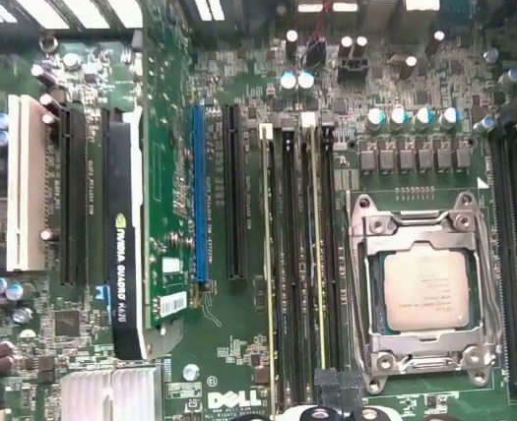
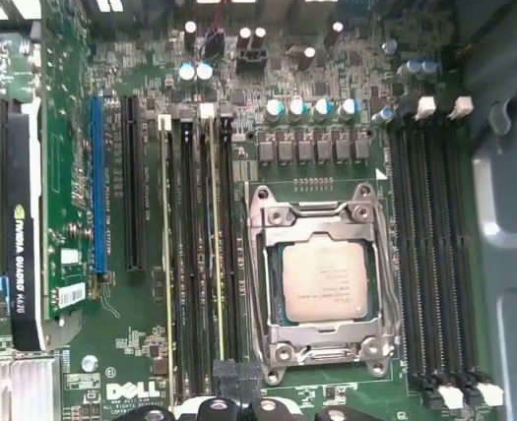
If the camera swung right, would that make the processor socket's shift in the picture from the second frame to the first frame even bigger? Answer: No.
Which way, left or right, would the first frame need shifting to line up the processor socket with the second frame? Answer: Left.
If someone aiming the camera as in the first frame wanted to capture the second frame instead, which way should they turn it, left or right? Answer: Right.
